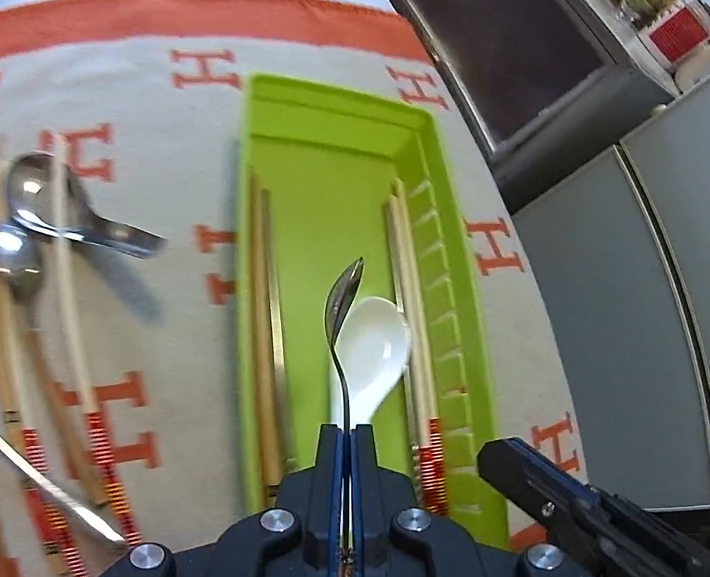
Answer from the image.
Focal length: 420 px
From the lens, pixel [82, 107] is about 21 cm away.
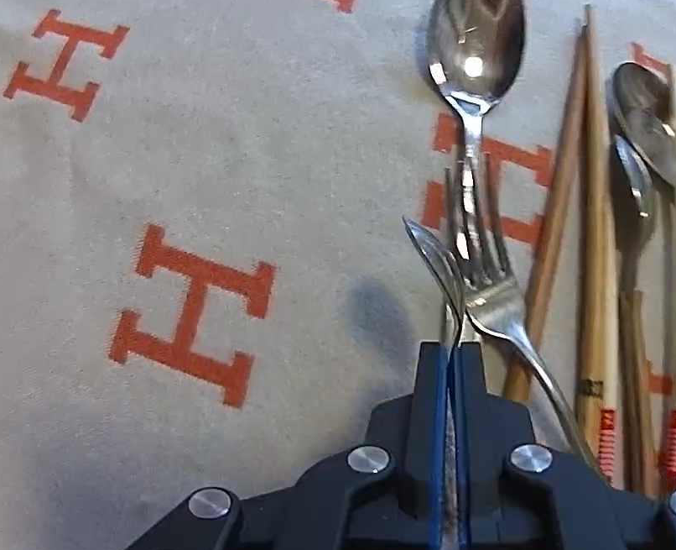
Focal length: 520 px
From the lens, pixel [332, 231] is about 16 cm away.
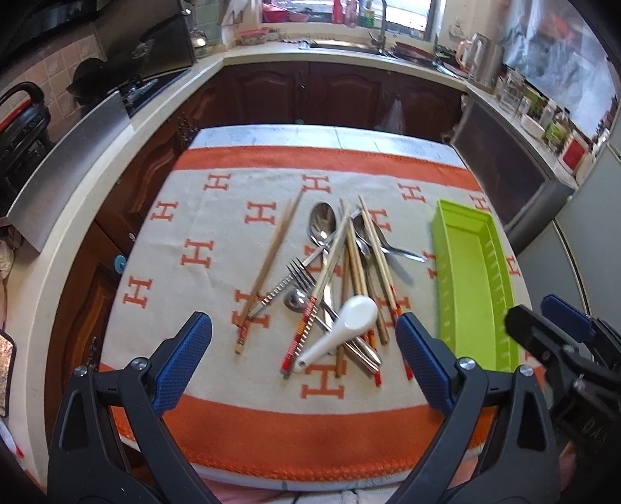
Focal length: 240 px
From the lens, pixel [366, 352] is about 24 cm away.
